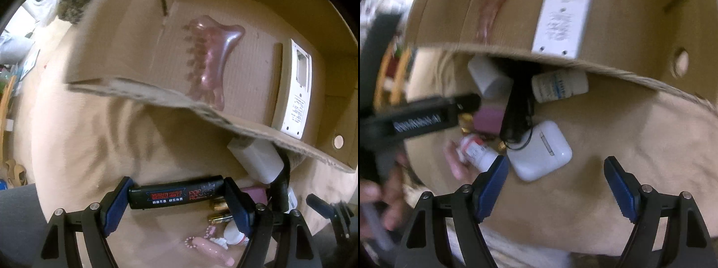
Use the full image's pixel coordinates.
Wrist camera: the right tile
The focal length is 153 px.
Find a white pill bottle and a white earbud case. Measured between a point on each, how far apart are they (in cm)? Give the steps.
White pill bottle: pixel (560, 85), depth ≈ 12.6 cm
White earbud case: pixel (539, 150), depth ≈ 12.4 cm
Offset in the image plane ≈ 5.7 cm
Depth offset = 12.6 − 12.4 = 0.2 cm
Distance = √(offset in the image plane² + depth offset²) = √(5.7² + 0.2²) = 5.7 cm
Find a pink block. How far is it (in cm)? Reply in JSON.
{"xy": [488, 120], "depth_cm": 12.7}
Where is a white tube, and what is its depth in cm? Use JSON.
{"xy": [488, 80], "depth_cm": 12.1}
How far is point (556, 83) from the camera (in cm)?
12.6
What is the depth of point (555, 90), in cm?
12.6
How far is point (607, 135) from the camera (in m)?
0.133
